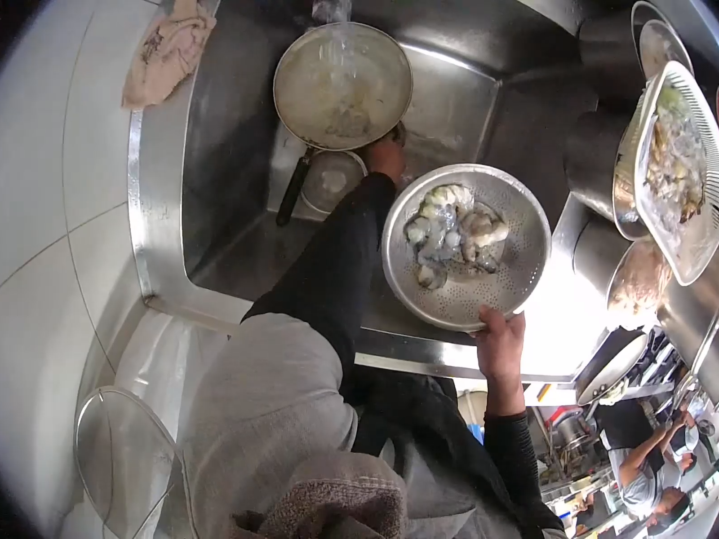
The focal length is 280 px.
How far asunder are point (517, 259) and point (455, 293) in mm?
110

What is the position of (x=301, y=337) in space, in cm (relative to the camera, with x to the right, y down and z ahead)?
(-4.2, 4.8, 19.0)

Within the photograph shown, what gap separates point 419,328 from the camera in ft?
1.412

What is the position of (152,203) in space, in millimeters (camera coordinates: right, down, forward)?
(-304, -97, 312)

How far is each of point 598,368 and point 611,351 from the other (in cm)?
6.2

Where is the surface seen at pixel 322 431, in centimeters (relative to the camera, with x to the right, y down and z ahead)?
(-2.3, 9.3, 13.9)

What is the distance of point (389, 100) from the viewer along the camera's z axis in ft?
1.626

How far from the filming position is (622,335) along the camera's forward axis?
38.7 centimetres

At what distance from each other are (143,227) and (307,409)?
0.388 meters

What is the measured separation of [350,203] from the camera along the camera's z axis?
44.6 cm

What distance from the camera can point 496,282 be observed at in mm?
387

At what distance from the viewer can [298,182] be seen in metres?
0.565

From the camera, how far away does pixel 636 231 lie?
0.723 feet

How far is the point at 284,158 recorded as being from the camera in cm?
64.0

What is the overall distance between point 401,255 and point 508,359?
21.2cm

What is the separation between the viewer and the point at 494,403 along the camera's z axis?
1.112 ft
